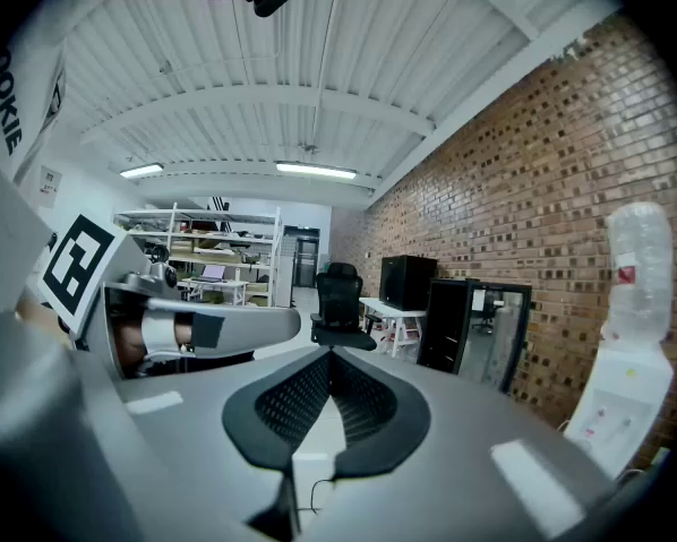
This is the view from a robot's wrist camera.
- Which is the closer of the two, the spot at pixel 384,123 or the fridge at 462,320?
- The fridge at 462,320
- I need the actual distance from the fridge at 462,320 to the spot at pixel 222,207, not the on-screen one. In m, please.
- 6.68 metres
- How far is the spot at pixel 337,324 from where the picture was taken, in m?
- 1.69 metres
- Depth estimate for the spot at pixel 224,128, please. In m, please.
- 1.62 metres
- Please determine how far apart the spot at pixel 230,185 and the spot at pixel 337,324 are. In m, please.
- 3.28 metres
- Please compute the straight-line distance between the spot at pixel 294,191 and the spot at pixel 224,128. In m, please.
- 1.65 metres
